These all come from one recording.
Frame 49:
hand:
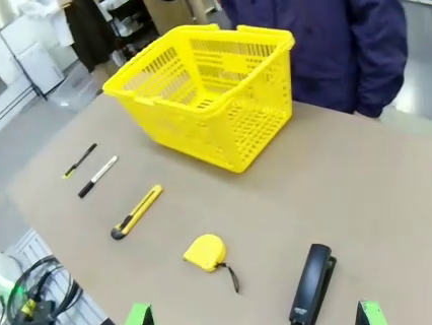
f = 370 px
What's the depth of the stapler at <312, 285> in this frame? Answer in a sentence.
As far as I can tell, the stapler at <312, 285> is 46.0 centimeters from the camera.
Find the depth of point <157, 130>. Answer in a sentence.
From the lens, point <157, 130> is about 78.7 centimeters away.
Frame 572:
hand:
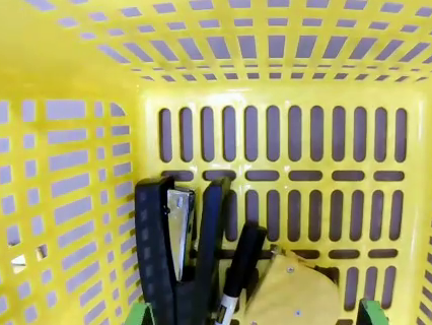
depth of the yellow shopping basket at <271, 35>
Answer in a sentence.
From the viewpoint of this photo, the yellow shopping basket at <271, 35> is 13.8 centimeters away.
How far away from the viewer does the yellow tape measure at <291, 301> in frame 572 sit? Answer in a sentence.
Measured from the camera, the yellow tape measure at <291, 301> in frame 572 is 21.5 centimeters away.
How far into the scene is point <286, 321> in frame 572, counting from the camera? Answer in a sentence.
The range from the camera to point <286, 321> in frame 572 is 21.8 centimeters.
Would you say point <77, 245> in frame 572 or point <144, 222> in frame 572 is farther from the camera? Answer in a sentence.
When point <77, 245> in frame 572 and point <144, 222> in frame 572 are compared by camera distance, the farther is point <144, 222> in frame 572.
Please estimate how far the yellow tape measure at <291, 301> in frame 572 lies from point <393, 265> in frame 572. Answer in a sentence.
The distance separating the yellow tape measure at <291, 301> in frame 572 and point <393, 265> in frame 572 is roughly 7.7 centimeters.
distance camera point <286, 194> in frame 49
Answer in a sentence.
Looking through the camera, point <286, 194> in frame 49 is about 64.1 centimeters away.
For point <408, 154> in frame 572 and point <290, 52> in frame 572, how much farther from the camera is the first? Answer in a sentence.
From the camera, point <408, 154> in frame 572 is more distant than point <290, 52> in frame 572 by 6.0 centimeters.
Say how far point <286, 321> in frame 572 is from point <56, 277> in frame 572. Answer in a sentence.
Measured in 3D, the distance from point <286, 321> in frame 572 to point <56, 277> in frame 572 is 14.4 centimeters.
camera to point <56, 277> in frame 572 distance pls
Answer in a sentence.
The distance from the camera to point <56, 277> in frame 572 is 15.5 centimeters.
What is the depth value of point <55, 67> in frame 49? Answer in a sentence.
The depth of point <55, 67> in frame 49 is 395.7 centimeters.
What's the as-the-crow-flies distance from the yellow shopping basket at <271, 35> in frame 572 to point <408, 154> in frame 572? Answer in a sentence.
The yellow shopping basket at <271, 35> in frame 572 and point <408, 154> in frame 572 are 13.6 centimeters apart.
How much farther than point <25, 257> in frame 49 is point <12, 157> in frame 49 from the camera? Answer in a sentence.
The depth gap between point <25, 257> in frame 49 and the farther point <12, 157> in frame 49 is 223.9 centimeters.
